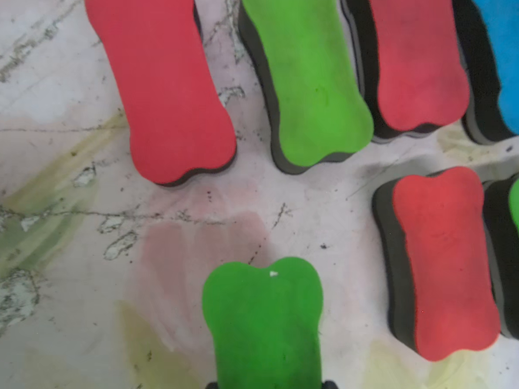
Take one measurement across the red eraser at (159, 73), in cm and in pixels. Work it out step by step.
Real size ~ 3.2 cm
Edges: (118, 86), (206, 60)
Size in the image = sqrt((206 - 118)**2 + (86 - 60)**2) = 92 px
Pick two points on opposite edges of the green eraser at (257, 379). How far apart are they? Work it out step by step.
Real size ~ 3.1 cm
Edges: (217, 379), (321, 379)
Size in the image = 321 - 217 = 104 px
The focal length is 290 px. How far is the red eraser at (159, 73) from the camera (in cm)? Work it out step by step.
Depth = focal length * real size / size in the image = 290 * 3.2 / 92 = 10.1 cm
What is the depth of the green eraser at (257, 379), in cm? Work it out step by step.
Depth = focal length * real size / size in the image = 290 * 3.1 / 104 = 8.6 cm
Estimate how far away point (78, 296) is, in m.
0.122
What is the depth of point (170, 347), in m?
0.126
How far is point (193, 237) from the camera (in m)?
0.126
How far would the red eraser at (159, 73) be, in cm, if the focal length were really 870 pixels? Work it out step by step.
Depth = focal length * real size / size in the image = 870 * 3.2 / 92 = 30.3 cm
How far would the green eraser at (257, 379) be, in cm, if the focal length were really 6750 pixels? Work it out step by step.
Depth = focal length * real size / size in the image = 6750 * 3.1 / 104 = 201.2 cm
